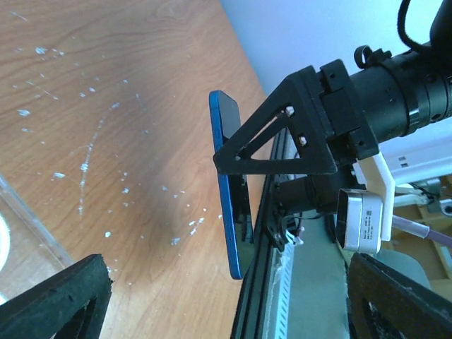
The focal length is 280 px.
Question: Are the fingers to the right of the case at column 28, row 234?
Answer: yes

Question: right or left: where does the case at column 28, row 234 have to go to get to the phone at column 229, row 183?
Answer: right

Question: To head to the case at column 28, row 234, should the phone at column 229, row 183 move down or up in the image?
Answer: down

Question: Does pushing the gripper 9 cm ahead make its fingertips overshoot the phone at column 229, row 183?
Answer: no

